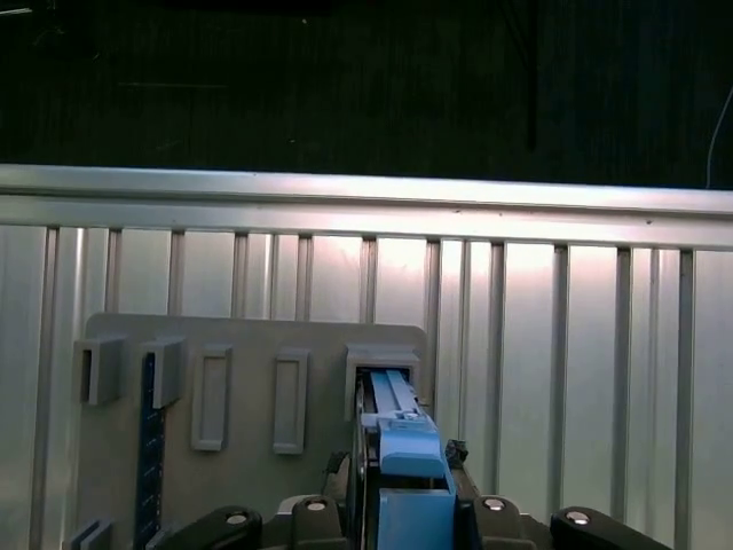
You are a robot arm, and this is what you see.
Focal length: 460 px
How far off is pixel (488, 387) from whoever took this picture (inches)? 11.0
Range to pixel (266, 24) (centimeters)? 108.5
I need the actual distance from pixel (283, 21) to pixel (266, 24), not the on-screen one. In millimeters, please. 42
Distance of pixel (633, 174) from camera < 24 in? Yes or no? no
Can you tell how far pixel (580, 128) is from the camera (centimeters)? 108.5
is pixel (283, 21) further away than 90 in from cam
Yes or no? no
